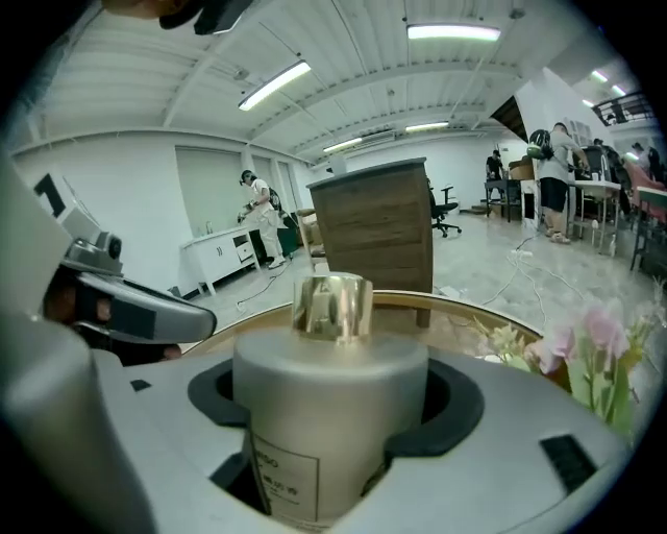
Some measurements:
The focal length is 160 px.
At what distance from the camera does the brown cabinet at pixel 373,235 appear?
Somewhere near 0.62 meters.
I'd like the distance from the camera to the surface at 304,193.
Close to 4.84 meters.
